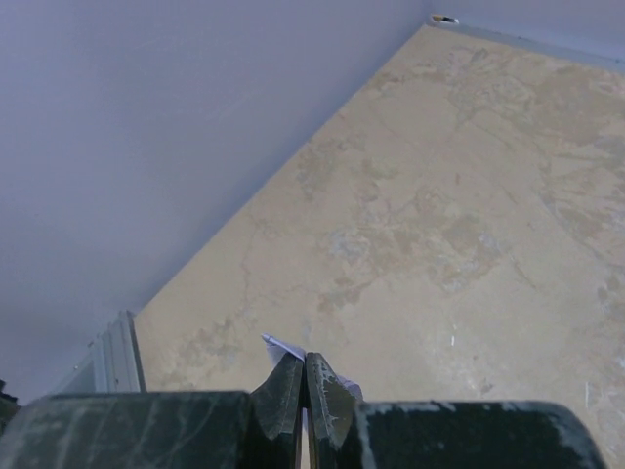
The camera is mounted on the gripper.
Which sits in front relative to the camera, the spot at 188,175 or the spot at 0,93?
The spot at 0,93, by the look of it.
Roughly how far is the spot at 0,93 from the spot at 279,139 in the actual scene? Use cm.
38.1 centimeters
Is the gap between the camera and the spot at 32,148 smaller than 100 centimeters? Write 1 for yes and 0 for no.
1
